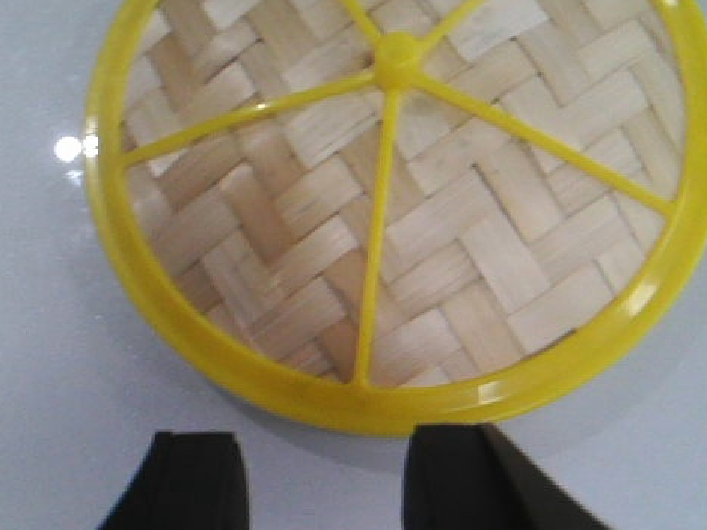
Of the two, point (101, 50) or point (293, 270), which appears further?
point (101, 50)

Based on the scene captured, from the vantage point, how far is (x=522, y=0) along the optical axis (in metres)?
0.252

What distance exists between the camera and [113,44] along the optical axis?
0.874 ft

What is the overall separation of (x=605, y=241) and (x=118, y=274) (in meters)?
0.157

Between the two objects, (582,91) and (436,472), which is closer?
(436,472)

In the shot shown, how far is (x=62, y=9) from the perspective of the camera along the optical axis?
11.57 inches

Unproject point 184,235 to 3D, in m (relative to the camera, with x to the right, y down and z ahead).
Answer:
(-0.055, -0.010, 0.238)

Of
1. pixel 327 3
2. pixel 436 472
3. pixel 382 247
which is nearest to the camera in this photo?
pixel 436 472

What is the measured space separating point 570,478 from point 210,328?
124 millimetres

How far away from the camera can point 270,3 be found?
25.5 centimetres

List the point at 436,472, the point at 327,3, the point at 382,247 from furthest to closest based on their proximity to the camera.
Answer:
the point at 327,3 > the point at 382,247 > the point at 436,472

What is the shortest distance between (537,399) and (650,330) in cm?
4.2

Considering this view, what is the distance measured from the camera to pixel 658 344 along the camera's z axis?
254 millimetres

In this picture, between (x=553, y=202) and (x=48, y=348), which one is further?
(x=48, y=348)

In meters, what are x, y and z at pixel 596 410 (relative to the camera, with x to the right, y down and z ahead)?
(0.079, 0.047, 0.247)

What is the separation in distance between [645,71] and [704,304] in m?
0.080

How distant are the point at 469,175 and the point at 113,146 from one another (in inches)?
4.74

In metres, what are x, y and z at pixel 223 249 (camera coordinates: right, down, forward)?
(-0.041, -0.005, 0.234)

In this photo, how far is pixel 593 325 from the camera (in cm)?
23.3

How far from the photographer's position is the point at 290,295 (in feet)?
0.752

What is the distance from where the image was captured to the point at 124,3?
0.890 feet

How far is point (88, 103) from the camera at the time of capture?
0.261m

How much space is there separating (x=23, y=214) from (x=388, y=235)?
13.9 cm
